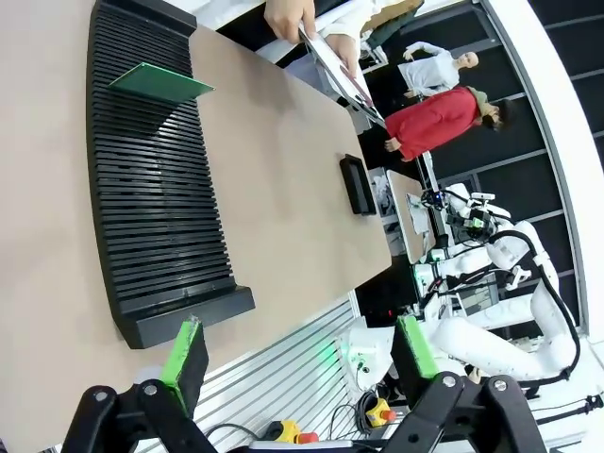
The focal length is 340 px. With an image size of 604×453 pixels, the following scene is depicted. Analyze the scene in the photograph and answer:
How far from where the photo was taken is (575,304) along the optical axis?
3638 mm

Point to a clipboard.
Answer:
(335, 69)

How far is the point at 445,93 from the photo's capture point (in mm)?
2286

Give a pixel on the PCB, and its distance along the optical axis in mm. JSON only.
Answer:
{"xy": [159, 82], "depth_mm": 366}

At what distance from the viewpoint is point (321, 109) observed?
0.979 meters

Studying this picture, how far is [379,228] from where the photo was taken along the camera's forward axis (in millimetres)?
1137

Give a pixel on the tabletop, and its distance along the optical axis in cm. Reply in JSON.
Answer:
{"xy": [275, 189], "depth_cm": 64.5}

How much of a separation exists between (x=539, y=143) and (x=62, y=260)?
5055 millimetres

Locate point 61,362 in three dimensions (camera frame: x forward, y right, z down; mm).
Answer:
(239, -217, 119)

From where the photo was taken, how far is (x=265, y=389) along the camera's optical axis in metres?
0.694

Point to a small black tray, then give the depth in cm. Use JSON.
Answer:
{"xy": [358, 185], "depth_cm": 104.3}

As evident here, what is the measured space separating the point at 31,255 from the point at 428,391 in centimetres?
31.9

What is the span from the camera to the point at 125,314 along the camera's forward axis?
29.5cm

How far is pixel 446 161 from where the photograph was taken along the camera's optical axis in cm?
445.5

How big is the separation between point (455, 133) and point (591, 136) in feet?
9.057

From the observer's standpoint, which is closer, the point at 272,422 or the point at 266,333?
the point at 266,333

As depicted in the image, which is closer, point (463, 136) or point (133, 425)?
point (133, 425)

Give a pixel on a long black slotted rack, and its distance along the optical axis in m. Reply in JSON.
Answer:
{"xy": [156, 217], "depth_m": 0.363}

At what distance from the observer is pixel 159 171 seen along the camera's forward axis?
0.383m

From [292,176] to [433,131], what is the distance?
203.7 cm

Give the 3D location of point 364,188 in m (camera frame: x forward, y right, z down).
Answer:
(1.071, 0.201, -0.138)

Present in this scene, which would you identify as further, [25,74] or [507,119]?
[507,119]
